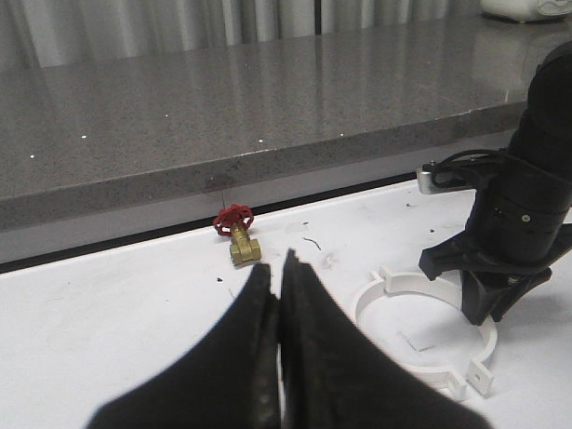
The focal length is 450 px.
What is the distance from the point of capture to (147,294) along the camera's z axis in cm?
51.1

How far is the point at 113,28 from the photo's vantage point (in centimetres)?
102.0

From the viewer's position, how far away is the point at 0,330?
1.567 ft

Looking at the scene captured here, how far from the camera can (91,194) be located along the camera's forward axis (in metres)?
0.545

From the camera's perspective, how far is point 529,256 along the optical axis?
0.370 metres

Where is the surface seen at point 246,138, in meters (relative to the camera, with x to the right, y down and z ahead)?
(-0.055, -0.105, 0.624)

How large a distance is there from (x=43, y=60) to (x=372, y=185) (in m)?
0.813

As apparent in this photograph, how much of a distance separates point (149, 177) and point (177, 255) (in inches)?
4.01

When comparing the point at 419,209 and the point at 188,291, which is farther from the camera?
the point at 419,209

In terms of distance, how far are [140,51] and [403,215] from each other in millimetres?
771

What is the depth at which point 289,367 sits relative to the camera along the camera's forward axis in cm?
9.5

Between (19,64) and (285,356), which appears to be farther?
(19,64)

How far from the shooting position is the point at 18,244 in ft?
1.818

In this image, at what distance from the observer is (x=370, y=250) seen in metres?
0.554

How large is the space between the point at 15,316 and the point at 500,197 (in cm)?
49.0

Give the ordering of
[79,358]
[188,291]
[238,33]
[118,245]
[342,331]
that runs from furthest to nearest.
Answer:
[238,33] → [118,245] → [188,291] → [79,358] → [342,331]

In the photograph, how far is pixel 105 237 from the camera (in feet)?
1.930

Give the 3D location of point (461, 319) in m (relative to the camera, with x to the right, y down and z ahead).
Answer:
(0.172, 0.102, 0.455)

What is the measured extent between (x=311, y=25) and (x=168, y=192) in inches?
29.72

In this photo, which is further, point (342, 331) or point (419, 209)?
point (419, 209)

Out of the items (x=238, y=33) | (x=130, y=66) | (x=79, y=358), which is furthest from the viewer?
(x=238, y=33)

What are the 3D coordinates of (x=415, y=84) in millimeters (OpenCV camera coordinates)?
(223, -225, 781)

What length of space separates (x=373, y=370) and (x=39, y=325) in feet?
1.633
